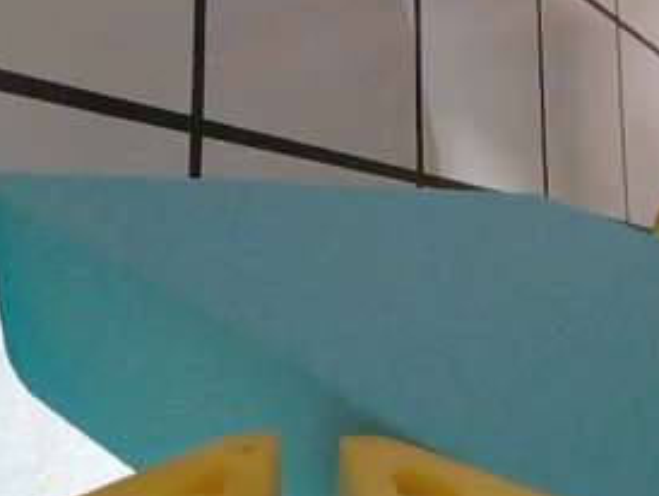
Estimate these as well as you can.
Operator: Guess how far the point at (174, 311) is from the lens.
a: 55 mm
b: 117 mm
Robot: b
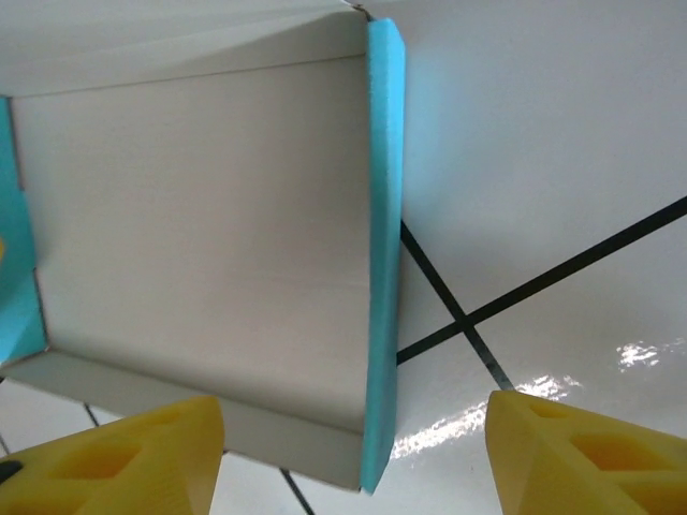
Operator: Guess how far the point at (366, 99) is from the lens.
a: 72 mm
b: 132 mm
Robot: b
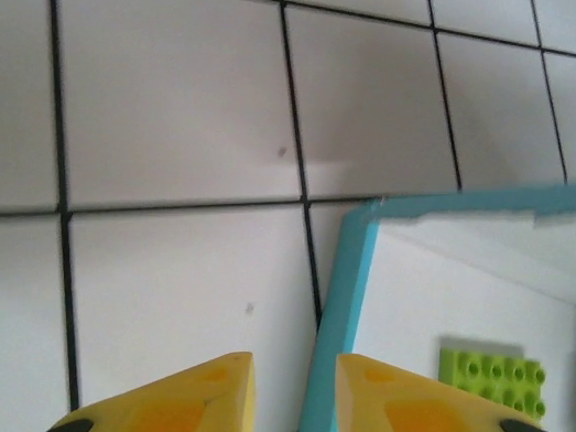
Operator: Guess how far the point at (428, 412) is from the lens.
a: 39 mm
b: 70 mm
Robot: b
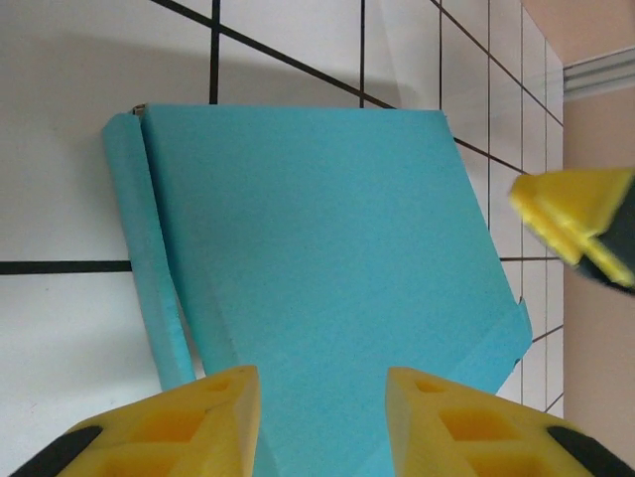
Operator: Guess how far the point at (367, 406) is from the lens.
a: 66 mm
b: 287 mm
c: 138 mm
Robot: c
